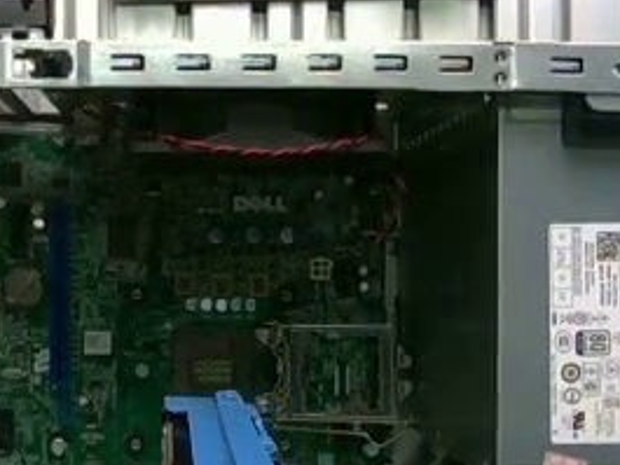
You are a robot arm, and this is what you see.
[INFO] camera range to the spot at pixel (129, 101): 0.327 m
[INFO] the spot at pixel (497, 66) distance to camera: 0.323 m
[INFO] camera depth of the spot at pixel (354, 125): 0.331 m
